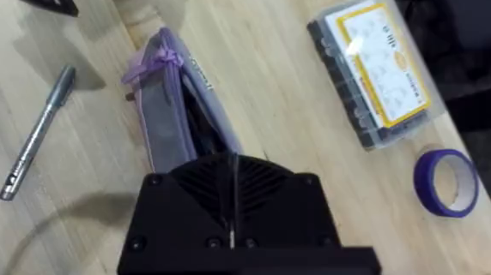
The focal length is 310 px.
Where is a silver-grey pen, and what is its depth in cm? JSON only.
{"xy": [56, 101], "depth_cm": 31.7}
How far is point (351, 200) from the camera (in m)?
0.418
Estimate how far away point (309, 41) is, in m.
0.438
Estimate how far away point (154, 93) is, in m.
0.288
